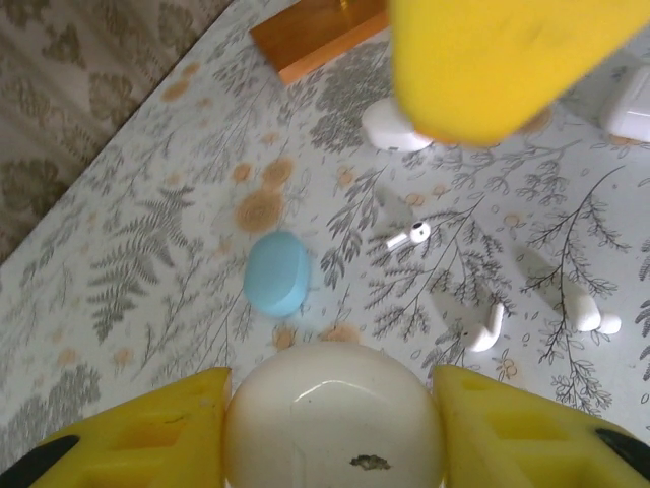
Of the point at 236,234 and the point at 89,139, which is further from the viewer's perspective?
the point at 89,139

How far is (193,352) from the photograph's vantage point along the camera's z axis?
0.281 meters

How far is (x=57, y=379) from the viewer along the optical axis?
307 mm

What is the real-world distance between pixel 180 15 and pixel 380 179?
0.432 metres

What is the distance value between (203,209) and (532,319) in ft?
0.908

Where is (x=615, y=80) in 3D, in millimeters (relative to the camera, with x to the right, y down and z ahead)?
(212, -121, 289)

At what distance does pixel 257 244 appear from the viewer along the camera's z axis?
0.282 m

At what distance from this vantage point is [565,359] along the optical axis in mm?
205

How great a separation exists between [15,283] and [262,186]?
0.898 ft

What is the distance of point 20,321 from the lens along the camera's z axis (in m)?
0.358

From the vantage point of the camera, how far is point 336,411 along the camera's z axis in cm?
7.5

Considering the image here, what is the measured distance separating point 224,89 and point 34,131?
0.695 ft

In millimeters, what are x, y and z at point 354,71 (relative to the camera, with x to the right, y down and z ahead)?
(27, -174, 398)

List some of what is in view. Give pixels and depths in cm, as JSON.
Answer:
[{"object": "small light-blue case", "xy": [276, 272], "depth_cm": 26.2}, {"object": "white pebble-like charging case", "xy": [333, 417], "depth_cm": 7.4}]

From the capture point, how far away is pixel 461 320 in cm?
23.3

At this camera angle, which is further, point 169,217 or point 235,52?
point 235,52

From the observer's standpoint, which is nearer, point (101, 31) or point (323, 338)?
point (323, 338)

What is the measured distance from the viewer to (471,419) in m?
0.065
